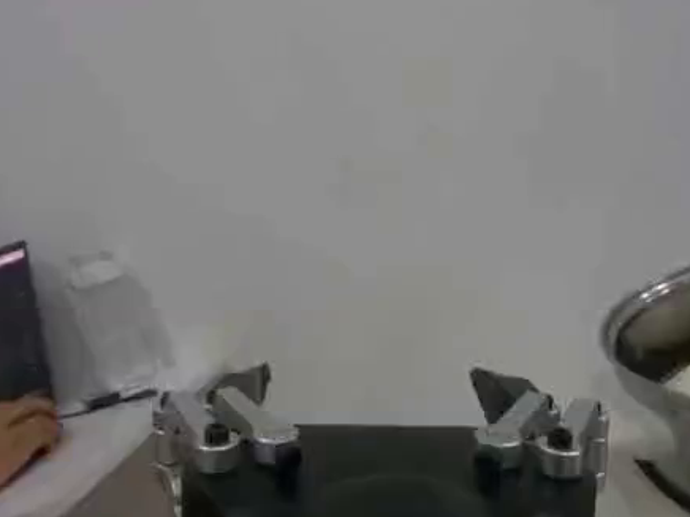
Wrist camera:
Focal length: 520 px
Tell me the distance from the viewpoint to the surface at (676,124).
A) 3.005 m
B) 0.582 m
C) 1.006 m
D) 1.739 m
B
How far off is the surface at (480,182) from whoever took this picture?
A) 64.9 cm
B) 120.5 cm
A
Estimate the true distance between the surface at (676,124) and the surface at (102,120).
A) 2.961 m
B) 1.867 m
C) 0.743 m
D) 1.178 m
C
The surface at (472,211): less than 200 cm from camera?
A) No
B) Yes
B
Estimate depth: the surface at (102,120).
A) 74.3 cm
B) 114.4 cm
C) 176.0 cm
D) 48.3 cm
A
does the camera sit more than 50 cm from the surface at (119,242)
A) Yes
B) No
A
